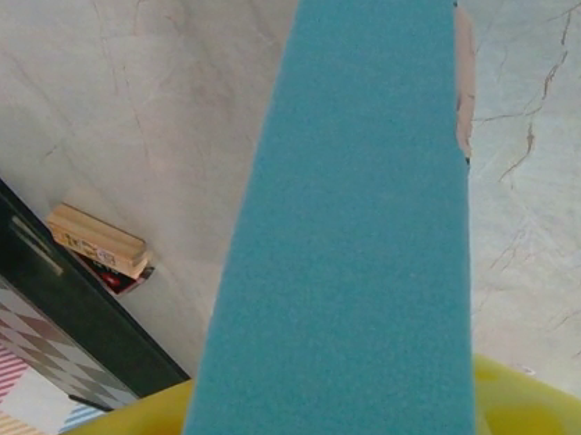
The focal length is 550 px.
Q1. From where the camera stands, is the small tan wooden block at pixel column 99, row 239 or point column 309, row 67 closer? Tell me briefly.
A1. Point column 309, row 67 is the nearer one.

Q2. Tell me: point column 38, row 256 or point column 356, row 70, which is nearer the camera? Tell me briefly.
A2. Point column 356, row 70, I think.

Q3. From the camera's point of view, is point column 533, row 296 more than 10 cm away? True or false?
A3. true

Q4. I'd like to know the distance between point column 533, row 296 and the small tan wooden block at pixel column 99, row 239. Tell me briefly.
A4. That's roughly 25.1 cm.

